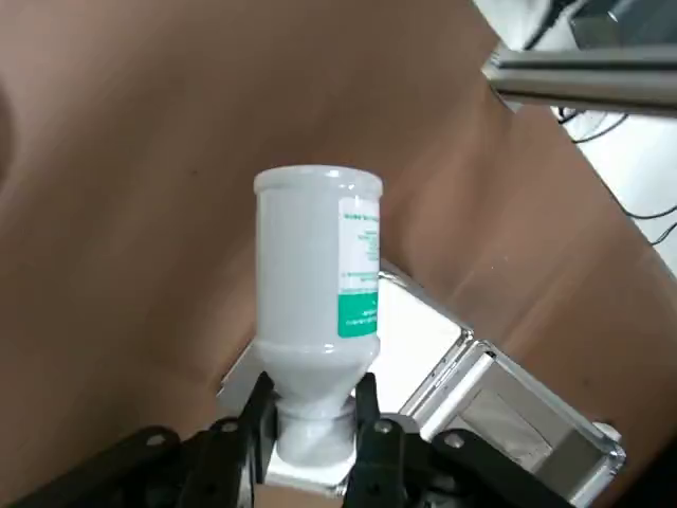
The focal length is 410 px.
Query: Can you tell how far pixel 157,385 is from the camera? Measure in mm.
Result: About 460 millimeters.
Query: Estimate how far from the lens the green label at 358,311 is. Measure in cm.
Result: About 13.1 centimeters.
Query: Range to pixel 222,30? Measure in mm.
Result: About 347 millimeters.
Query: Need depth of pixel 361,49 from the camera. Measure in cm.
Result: About 39.6 centimeters.
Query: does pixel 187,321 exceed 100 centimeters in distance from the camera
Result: No.
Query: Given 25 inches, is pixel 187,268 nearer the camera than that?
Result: Yes.
